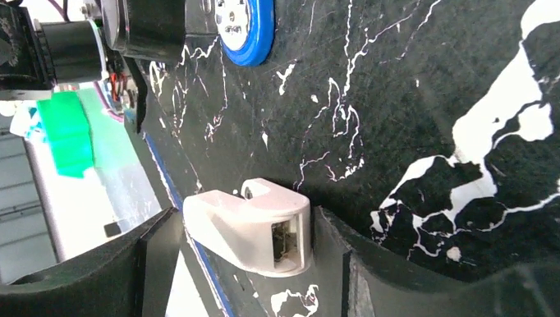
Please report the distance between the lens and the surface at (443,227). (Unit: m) 0.107
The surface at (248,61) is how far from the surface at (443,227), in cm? 10.3
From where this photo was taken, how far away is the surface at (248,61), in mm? 159
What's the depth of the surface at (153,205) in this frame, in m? 0.405
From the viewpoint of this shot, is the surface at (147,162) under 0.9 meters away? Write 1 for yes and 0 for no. 1
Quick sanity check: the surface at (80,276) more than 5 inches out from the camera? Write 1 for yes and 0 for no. 0
